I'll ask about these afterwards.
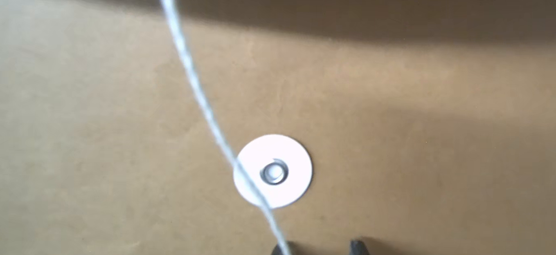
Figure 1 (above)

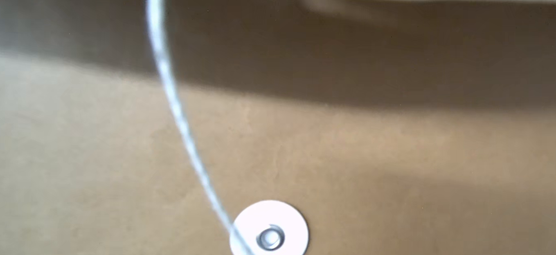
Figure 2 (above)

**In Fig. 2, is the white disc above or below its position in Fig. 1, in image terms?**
Below.

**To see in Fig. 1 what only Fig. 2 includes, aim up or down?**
Up.

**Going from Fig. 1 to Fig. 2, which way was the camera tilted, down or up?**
Up.

